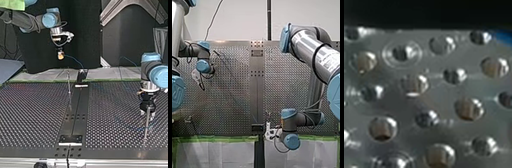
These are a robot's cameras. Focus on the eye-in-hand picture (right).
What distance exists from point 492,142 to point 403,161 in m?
0.028

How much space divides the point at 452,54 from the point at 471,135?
0.033 metres

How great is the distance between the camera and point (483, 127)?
166 millimetres

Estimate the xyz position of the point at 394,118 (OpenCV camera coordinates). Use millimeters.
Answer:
(-10, 11, 167)

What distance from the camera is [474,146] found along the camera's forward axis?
0.163 metres

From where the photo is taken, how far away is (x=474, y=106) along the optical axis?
17.2 centimetres

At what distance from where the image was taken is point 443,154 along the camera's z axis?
161mm

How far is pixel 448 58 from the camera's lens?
183 millimetres

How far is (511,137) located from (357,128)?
0.048 m

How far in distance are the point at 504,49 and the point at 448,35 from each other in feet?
0.066

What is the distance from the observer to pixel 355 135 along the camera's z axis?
0.162 metres

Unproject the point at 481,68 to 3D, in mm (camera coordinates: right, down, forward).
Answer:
(18, -5, 180)

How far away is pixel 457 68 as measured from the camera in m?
0.180

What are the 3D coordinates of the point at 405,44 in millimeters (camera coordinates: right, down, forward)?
(-8, -14, 186)

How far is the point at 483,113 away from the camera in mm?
169

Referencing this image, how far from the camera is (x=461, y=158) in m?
0.159
